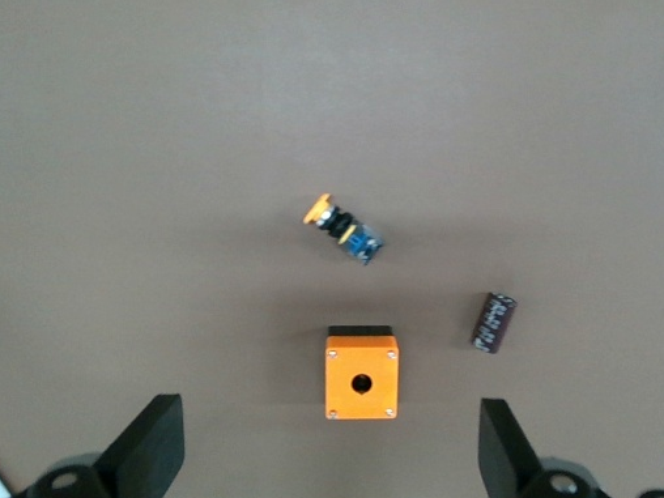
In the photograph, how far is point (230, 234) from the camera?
549 mm

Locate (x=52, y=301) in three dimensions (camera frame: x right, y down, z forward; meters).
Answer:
(-0.301, 0.056, 0.570)

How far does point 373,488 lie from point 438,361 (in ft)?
0.578

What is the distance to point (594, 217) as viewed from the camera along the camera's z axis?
1.754 ft

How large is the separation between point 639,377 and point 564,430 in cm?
10.9

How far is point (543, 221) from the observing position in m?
0.537

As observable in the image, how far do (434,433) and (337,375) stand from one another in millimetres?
164

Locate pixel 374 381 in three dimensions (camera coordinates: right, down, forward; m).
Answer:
(0.044, 0.133, 0.516)

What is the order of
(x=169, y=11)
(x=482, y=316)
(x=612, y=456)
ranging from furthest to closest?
(x=612, y=456), (x=482, y=316), (x=169, y=11)

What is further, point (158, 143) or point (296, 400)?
point (296, 400)

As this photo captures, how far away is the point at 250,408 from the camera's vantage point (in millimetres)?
592

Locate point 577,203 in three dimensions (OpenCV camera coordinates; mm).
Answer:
(268, -50, 532)

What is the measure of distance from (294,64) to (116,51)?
178mm

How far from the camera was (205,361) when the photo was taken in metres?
0.580

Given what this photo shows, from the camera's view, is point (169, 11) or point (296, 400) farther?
point (296, 400)

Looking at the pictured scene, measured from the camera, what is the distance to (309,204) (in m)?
0.540

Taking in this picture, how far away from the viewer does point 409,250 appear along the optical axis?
0.548 meters

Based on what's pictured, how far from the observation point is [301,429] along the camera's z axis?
0.595 metres

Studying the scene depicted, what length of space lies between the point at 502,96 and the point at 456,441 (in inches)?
15.61

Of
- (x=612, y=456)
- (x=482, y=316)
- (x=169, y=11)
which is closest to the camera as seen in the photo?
(x=169, y=11)

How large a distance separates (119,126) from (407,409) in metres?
0.440

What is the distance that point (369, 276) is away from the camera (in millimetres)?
555

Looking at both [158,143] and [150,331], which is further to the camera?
[150,331]
